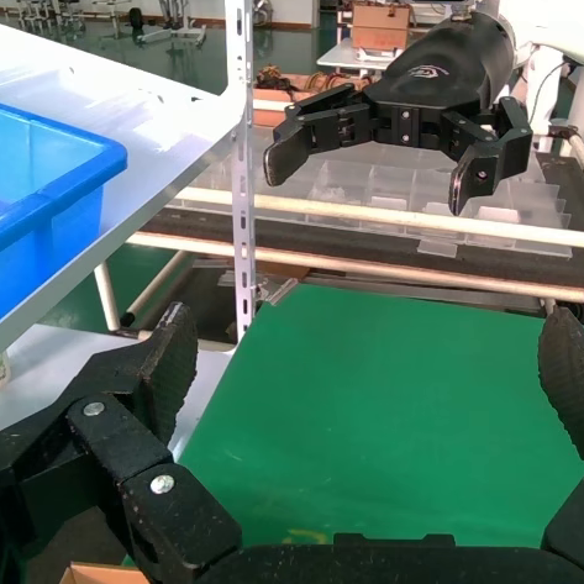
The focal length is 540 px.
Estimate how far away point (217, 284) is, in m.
1.548
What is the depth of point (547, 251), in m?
0.979
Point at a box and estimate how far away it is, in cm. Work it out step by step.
Position in the image: (378, 21)
Endpoints: (352, 26), (407, 28)
Size in pixels = √((407 − 352)² + (28 − 26)²) = 55 px
True size ≈ 28.1 cm
Distance from the camera = focal length × true size ÷ size in pixels = 540 × 28.1 ÷ 55 = 275.9 cm
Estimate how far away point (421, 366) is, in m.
0.679
